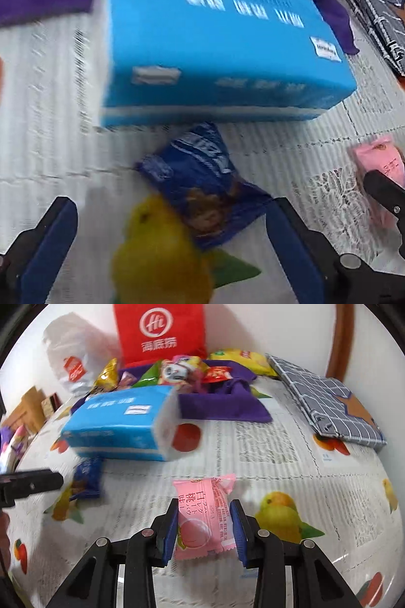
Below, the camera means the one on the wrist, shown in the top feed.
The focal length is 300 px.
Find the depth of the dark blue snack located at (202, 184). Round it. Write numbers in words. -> fourteen centimetres
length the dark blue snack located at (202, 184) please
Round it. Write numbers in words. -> six centimetres
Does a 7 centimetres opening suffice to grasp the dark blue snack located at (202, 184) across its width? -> yep
